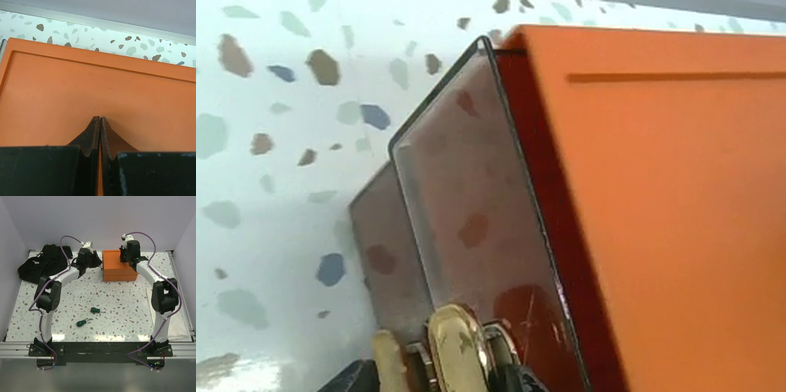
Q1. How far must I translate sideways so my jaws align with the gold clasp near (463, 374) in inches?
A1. 0.2 inches right

